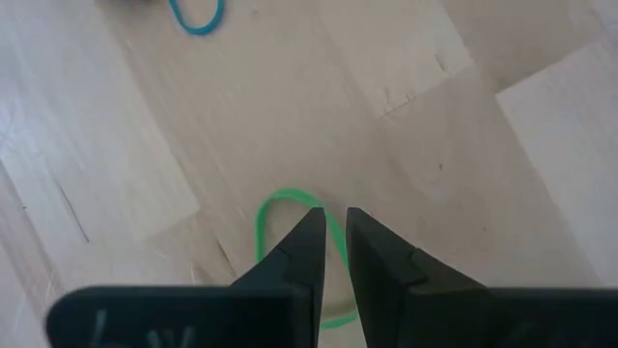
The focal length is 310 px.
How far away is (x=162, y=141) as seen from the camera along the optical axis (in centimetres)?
15.5

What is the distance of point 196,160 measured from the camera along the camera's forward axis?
0.501 feet

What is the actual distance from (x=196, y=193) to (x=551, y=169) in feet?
0.514

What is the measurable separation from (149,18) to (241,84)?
0.195ft

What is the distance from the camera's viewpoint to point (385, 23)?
135mm

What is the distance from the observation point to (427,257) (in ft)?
0.228

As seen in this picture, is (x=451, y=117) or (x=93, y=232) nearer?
(x=451, y=117)

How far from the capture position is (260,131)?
146 millimetres

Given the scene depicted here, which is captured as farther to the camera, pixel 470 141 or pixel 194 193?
pixel 194 193

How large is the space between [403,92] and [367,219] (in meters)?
0.069

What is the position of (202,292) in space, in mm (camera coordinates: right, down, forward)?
(-12, 13, 34)

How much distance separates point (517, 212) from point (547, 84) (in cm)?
5.3

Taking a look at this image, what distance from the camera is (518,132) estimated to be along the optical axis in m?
0.128

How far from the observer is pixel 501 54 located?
0.128 meters

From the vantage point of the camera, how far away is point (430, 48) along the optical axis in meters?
0.132

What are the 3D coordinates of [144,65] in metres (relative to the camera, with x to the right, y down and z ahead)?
(-0.082, -0.054, 0.155)
